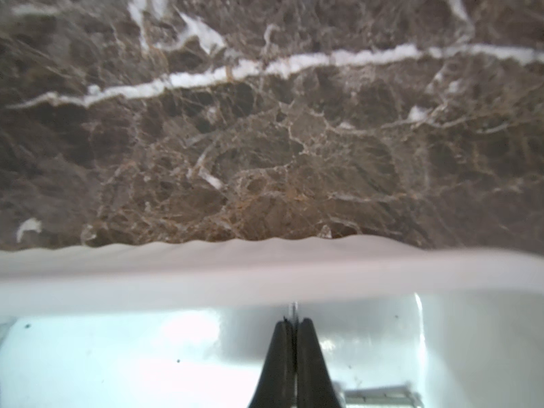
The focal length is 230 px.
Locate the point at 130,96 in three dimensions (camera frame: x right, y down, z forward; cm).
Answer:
(-5.9, -4.2, 10.1)

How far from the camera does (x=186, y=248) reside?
104mm

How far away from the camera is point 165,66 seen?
0.327ft

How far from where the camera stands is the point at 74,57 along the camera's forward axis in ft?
0.331

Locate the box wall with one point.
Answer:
[284,279]

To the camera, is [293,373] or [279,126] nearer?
[293,373]

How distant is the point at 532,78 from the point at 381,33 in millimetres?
71

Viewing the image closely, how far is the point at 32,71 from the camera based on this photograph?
0.102 m

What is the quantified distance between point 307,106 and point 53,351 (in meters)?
0.149

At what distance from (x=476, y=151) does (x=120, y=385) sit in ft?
0.617

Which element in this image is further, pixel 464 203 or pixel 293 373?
pixel 464 203

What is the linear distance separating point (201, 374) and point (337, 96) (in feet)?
0.427

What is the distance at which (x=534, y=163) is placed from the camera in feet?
0.314

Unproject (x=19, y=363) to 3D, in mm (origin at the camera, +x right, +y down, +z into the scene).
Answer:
(-109, 65, 108)

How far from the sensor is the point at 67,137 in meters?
0.103

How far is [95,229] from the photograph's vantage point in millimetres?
106

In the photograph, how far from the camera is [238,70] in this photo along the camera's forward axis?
0.323 feet
